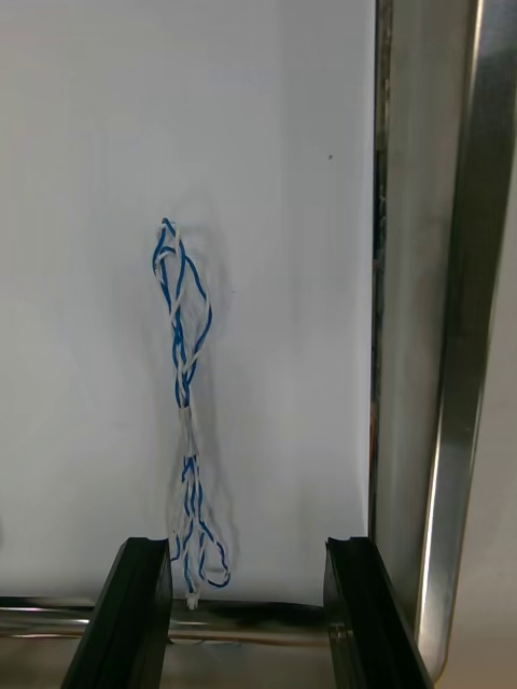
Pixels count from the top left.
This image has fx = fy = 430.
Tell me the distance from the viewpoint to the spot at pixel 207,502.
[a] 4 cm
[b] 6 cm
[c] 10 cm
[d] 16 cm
d
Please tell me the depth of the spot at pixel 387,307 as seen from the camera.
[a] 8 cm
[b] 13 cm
b
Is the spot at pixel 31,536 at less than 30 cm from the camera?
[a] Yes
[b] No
a
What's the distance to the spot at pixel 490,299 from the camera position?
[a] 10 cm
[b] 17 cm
a
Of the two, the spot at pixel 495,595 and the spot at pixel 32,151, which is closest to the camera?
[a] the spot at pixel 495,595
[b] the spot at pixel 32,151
b
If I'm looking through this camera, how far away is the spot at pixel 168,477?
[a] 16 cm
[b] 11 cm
a
